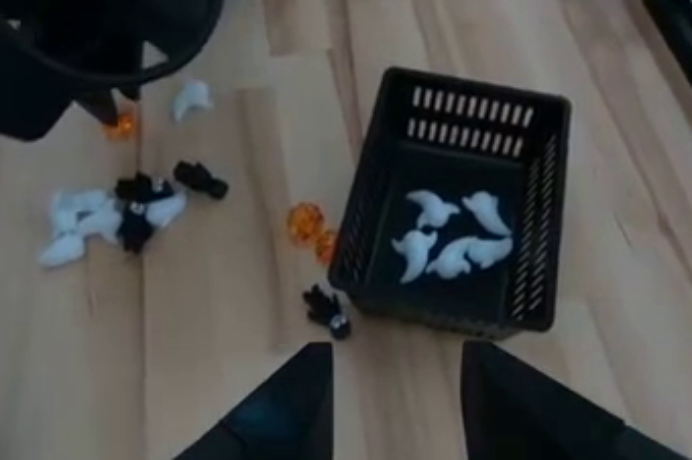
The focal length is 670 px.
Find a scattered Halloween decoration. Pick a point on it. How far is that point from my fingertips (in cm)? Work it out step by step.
Where the fingertips would meet: pixel (396, 368), depth ≈ 10.9 cm
Scattered Halloween decoration: pixel (326, 314), depth ≈ 37.4 cm
Ahead = object depth − fingertip depth = 37.4 − 10.9 = 26.5 cm
Right of the fingertips ≈ -1.3 cm
Down from the fingertips ≈ 1.5 cm
Distance = √(ahead² + right² + down²) = √(26.5² + (-1.3)² + 1.5²) = 26.6 cm
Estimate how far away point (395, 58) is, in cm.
48.8
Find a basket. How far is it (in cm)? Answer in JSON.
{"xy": [467, 137], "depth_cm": 43.0}
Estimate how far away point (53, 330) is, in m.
0.38
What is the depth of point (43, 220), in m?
0.41
